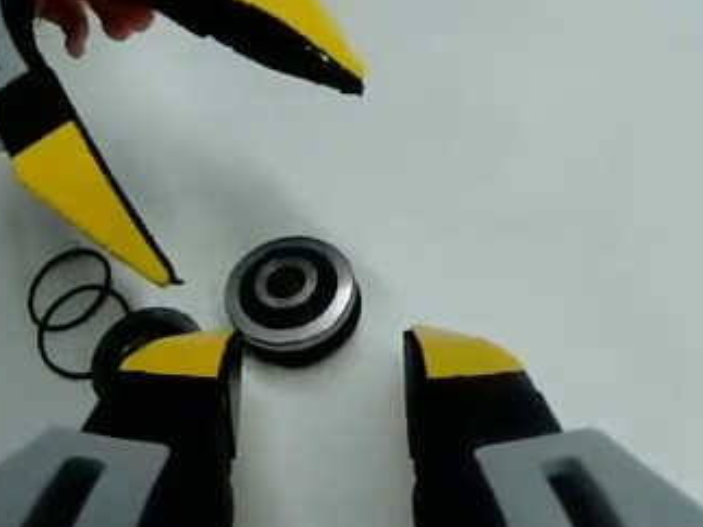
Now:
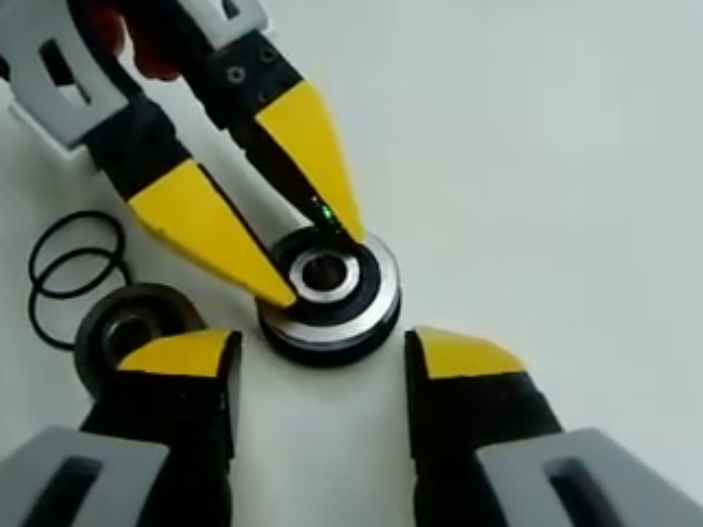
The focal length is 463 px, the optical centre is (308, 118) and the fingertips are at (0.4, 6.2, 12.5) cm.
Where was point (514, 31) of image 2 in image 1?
[469, 33]
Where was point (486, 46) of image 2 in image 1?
[442, 51]
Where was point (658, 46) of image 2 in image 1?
[615, 31]
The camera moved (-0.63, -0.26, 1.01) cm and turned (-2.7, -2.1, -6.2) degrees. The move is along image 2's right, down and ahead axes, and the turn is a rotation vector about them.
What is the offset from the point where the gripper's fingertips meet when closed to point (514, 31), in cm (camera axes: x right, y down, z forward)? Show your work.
Match in image 1: (469, 33)
Lens distortion: too large to triangulate
Estimated depth ≈ 26.0 cm
Right of the camera ≈ 12.6 cm
Down from the camera ≈ -5.3 cm
Offset = (right, down, depth) − fingertips = (12.6, -5.3, 26.0) − (0.4, 6.2, 12.5) = (12.2, -11.5, 13.5) cm
Between the fingers? no
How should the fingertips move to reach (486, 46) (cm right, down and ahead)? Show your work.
Match in image 1: (442, 51)
Lens distortion: too large to triangulate
Estimated depth ≈ 24.9 cm
Right of the camera ≈ 10.2 cm
Down from the camera ≈ -4.1 cm
Offset = (right, down, depth) − fingertips = (10.2, -4.1, 24.9) − (0.4, 6.2, 12.5) = (9.8, -10.3, 12.4) cm
Between the fingers? no
